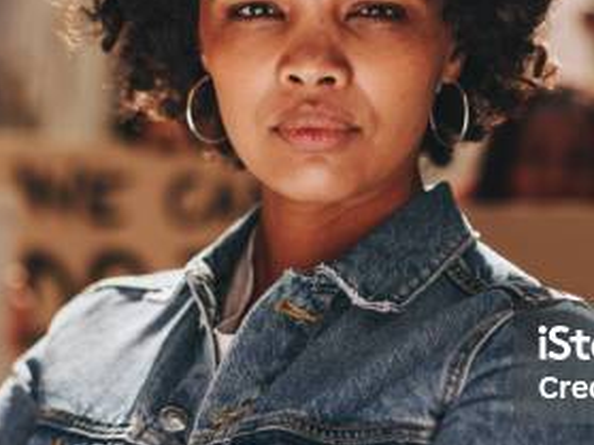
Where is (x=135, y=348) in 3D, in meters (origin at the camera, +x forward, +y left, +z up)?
(1.59, 0.16, -0.12)

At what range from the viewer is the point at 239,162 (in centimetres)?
178

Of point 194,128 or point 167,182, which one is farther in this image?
point 167,182

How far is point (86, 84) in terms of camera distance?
942 inches

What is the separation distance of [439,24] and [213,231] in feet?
8.02

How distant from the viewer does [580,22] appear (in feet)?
14.6

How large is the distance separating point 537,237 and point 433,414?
1.69 meters

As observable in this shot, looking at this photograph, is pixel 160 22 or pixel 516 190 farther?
pixel 516 190

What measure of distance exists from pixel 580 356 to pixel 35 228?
280 centimetres

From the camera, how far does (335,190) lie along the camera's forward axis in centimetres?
145

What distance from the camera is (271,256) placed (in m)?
1.60

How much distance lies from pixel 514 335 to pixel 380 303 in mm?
128

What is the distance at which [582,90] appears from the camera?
3810 mm

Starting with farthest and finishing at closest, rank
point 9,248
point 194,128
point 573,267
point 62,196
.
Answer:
point 62,196 → point 9,248 → point 573,267 → point 194,128

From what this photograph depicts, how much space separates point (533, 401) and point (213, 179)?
2652 millimetres

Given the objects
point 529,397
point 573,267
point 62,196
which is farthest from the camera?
point 62,196

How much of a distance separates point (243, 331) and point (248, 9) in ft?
0.96

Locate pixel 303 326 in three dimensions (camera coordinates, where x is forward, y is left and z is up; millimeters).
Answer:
(1465, -6, -95)

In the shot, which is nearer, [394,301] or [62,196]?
[394,301]

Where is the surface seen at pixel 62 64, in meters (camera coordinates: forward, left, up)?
(21.87, 3.15, 2.12)

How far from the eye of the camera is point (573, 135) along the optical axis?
11.9ft

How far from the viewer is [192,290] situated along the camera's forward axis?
1.59 m

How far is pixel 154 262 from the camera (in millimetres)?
3924
